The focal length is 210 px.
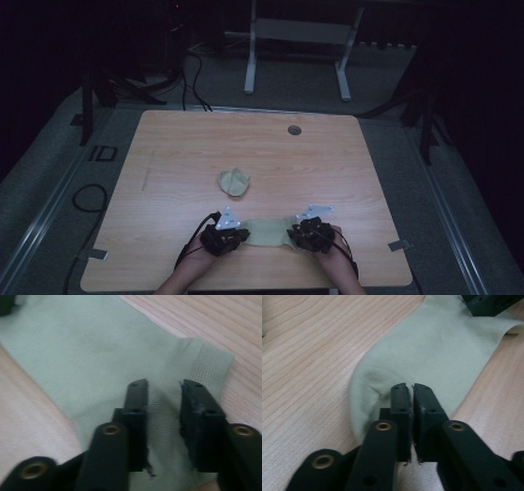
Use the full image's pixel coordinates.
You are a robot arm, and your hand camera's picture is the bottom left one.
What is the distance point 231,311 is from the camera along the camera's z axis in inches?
5.26

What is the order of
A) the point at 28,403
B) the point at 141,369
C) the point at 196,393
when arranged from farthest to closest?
the point at 28,403
the point at 141,369
the point at 196,393

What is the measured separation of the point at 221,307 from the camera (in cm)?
13.5

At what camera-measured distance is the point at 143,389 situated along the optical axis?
88mm

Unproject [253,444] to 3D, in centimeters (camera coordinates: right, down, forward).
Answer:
(3.7, 1.5, 6.1)

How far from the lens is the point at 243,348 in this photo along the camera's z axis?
4.87 inches

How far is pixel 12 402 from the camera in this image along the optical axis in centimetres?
13.0

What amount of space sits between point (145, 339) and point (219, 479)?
0.078m

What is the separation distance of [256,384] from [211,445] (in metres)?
0.066

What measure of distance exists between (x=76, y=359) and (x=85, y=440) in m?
0.044

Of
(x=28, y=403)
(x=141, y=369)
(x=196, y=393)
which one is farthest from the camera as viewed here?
(x=28, y=403)

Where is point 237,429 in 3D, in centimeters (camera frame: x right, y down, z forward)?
(3.6, 1.2, 6.9)

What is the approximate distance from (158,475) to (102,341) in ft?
0.243

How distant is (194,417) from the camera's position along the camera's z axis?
0.076 metres

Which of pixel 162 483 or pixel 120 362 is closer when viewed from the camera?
pixel 162 483

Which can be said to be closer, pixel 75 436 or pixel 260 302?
pixel 75 436

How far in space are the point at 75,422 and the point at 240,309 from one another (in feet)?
0.409

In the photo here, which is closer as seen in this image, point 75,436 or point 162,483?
point 162,483

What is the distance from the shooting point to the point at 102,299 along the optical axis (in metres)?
0.131

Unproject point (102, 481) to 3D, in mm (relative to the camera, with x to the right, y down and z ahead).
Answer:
(-7, 21, 51)

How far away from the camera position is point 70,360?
11.6 centimetres

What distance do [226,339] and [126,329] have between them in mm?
63

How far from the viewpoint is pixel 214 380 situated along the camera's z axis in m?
0.101
